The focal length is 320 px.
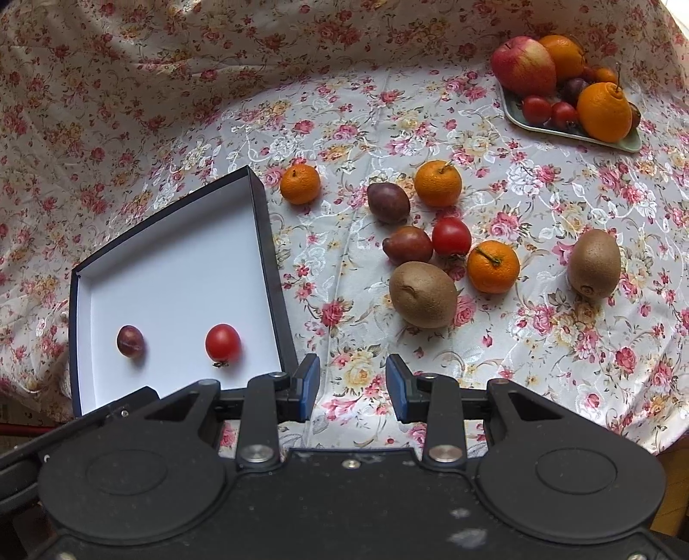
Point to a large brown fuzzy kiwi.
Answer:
[423, 294]

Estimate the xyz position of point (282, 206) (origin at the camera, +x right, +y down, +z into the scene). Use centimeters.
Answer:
(-7.5, -8.0, 32.5)

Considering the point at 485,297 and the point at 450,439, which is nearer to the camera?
the point at 450,439

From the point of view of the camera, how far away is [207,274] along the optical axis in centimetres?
31.7

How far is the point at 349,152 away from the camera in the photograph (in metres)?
0.326

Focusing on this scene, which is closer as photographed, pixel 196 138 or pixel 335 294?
pixel 335 294

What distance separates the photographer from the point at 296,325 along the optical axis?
283mm

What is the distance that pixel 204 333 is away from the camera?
29.8cm

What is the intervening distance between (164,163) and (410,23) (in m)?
0.405

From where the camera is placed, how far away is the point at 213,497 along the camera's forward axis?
0.042 metres

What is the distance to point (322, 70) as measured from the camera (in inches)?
15.19

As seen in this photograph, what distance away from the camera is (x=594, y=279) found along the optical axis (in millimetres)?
202

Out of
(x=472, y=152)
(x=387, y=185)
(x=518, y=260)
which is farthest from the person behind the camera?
(x=472, y=152)

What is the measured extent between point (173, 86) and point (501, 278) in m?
0.497

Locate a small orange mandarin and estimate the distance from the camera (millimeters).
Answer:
[300,184], 296 millimeters

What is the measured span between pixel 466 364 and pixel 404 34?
39.1cm

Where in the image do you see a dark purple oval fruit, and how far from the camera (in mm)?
(388, 203), 268 mm

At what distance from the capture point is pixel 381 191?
0.271 metres

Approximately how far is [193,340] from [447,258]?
258 mm

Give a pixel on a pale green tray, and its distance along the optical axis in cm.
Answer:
(573, 132), 27.2 cm

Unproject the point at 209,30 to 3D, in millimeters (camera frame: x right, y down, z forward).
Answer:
(-200, -350, 309)

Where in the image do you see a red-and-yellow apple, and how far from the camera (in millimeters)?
(523, 66), 245 millimeters

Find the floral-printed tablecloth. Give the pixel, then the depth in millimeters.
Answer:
(560, 345), 224 millimeters
